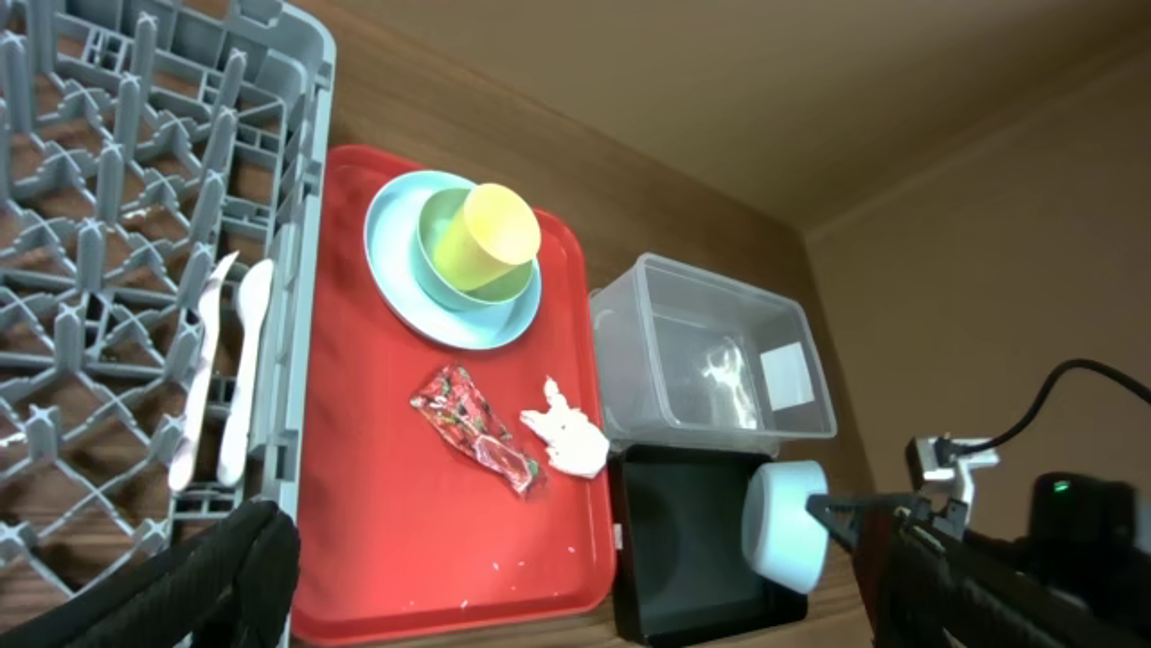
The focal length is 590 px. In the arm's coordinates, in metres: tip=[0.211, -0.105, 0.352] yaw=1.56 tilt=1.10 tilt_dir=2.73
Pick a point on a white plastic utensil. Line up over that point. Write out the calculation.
White plastic utensil: pixel (254, 294)
Spot straight below the gripper: (202, 606)
Offset right in the picture ≈ -0.028 m (as if seen from straight overhead; perspective puts the point's pixel right of the landing spot)
Offset up in the picture ≈ 0.191 m
Picture right, in the arm's axes = (cos(yaw), sin(yaw)) = (cos(1.56), sin(1.56)) = (0.011, 1.000)
Picture up, in the arm's axes = (-sin(yaw), cos(yaw)) = (-1.000, 0.011)
Move = offset right * picture right + offset up * picture up = -0.028 * (0.011, 1.000) + 0.191 * (-1.000, 0.011) = (-0.191, -0.026) m
New position = tip + move = (0.211, -0.105) + (-0.191, -0.026) = (0.020, -0.131) m
Length of the move = sqrt((-0.191)^2 + (-0.026)^2) = 0.193 m
Lined up before moving (within 0.02 m)? 0.193 >= 0.02, so no
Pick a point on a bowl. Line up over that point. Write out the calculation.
Bowl: pixel (506, 288)
Spot straight below the gripper: (202, 606)
Offset right in the picture ≈ 0.163 m
Offset up in the picture ≈ 0.268 m
Picture right, in the arm's axes = (cos(yaw), sin(yaw)) = (cos(1.56), sin(1.56)) = (0.011, 1.000)
Picture up, in the arm's axes = (-sin(yaw), cos(yaw)) = (-1.000, 0.011)
Move = offset right * picture right + offset up * picture up = 0.163 * (0.011, 1.000) + 0.268 * (-1.000, 0.011) = (-0.266, 0.166) m
New position = tip + move = (0.211, -0.105) + (-0.266, 0.166) = (-0.055, 0.061) m
Length of the move = sqrt((-0.266)^2 + 0.166^2) = 0.314 m
Lined up before moving (within 0.02 m)? 0.314 >= 0.02, so no
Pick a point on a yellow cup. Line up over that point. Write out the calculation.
Yellow cup: pixel (490, 242)
Spot straight below the gripper: (202, 606)
Offset right in the picture ≈ 0.120 m
Offset up in the picture ≈ 0.274 m
Picture right, in the arm's axes = (cos(yaw), sin(yaw)) = (cos(1.56), sin(1.56)) = (0.011, 1.000)
Picture up, in the arm's axes = (-sin(yaw), cos(yaw)) = (-1.000, 0.011)
Move = offset right * picture right + offset up * picture up = 0.120 * (0.011, 1.000) + 0.274 * (-1.000, 0.011) = (-0.273, 0.123) m
New position = tip + move = (0.211, -0.105) + (-0.273, 0.123) = (-0.062, 0.018) m
Length of the move = sqrt((-0.273)^2 + 0.123^2) = 0.299 m
Lined up before moving (within 0.02 m)? 0.299 >= 0.02, so no
